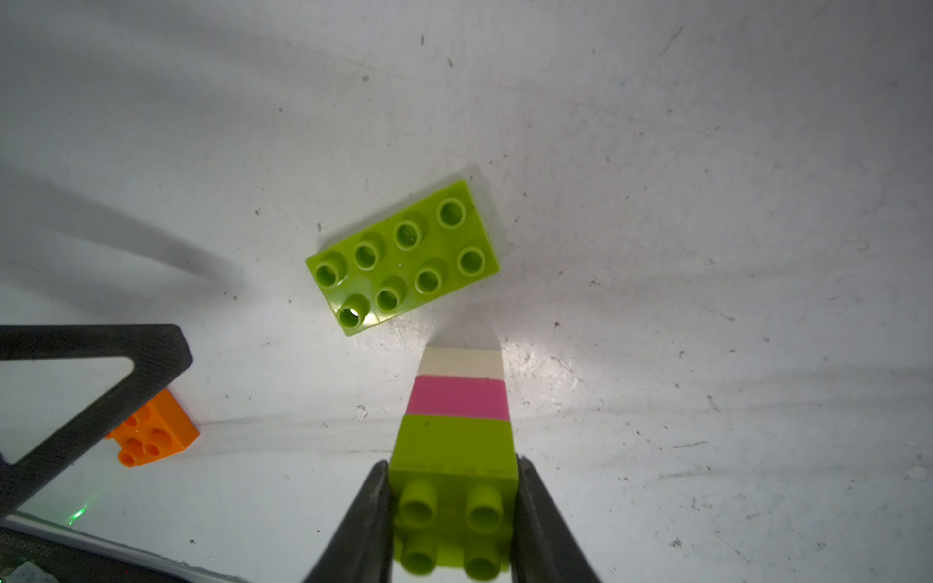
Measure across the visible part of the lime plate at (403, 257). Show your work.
Actual size ~ 6.2 cm
Opposite edges: (327, 303), (482, 223)
Apparent size = sqrt((482 - 327)**2 + (303 - 223)**2) = 174 px
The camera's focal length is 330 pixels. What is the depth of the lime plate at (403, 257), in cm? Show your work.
Depth = focal length * actual size / apparent size = 330 * 6.2 / 174 = 11.8 cm
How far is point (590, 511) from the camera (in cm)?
15.0
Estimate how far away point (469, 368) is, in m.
0.117
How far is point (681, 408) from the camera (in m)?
0.131
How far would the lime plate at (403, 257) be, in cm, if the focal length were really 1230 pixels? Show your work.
Depth = focal length * actual size / apparent size = 1230 * 6.2 / 174 = 43.8 cm
